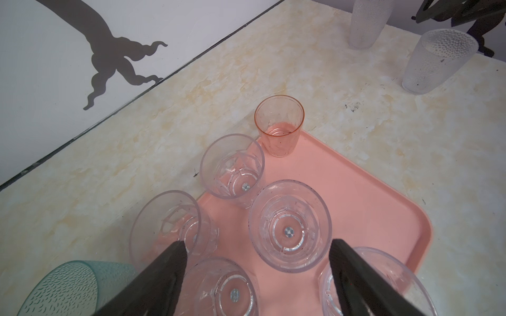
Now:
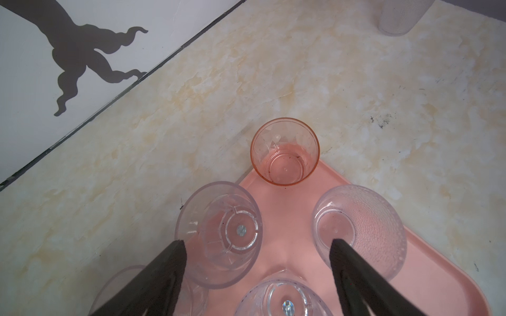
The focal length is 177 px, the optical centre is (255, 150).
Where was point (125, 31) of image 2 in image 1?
[150, 44]
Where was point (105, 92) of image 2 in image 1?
[128, 91]
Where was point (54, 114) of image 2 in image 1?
[83, 108]
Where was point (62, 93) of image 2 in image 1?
[92, 91]
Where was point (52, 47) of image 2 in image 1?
[92, 53]
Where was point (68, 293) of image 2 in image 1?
[93, 248]
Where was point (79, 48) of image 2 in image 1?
[113, 55]
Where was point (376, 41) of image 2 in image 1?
[348, 53]
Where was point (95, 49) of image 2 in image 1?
[124, 56]
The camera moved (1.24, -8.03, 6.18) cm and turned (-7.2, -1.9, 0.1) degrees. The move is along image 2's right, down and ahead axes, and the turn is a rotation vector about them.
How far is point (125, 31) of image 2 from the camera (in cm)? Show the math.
In image 1: (150, 44)
Lens distortion: small, but non-square pixels can throw off triangulation
Depth by eye: about 36.9 cm
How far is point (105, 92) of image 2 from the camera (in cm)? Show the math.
In image 1: (128, 91)
Lens distortion: small
Without the rotation = (128, 91) rotated by (7.2, 1.9, -0.1) degrees = (130, 67)
Parallax in x = 130 - 105 = 25 px
Pixels from centre = 130 - 255 = -125 px
Depth = (focal length * move right - pixels from centre * move ahead) / parallax = (177 * 1.24 - (-125) * 6.18) / 25 = (219.48 - (-772.5)) / 25 = 991.98 / 25 = 39.7 cm
